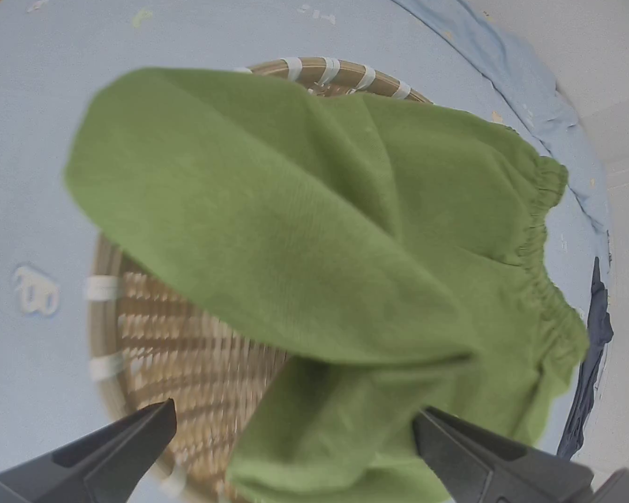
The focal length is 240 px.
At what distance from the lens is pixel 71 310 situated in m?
0.115

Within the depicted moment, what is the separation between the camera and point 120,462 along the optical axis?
3.7 cm

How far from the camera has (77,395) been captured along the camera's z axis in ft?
0.339

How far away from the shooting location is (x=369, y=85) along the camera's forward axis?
0.141 metres

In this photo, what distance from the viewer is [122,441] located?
41 millimetres

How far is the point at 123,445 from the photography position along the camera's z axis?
0.041 meters
